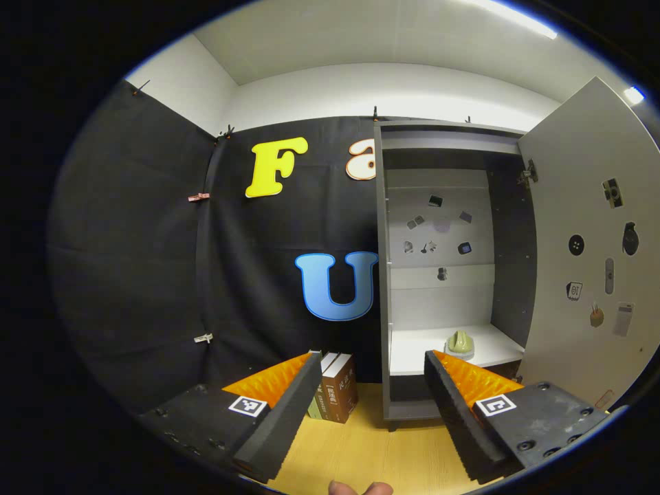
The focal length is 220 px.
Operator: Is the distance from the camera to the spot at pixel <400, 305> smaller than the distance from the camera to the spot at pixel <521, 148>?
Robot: nope
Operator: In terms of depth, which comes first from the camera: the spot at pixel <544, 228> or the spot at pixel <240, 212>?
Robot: The spot at pixel <544, 228> is in front.
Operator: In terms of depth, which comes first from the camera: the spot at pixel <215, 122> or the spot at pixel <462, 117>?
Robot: That's the spot at pixel <462, 117>.
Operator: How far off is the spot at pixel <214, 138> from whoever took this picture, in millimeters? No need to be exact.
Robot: Estimated at 948 millimeters.
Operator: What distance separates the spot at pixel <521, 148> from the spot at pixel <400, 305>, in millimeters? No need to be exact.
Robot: Best guess: 650 millimeters.
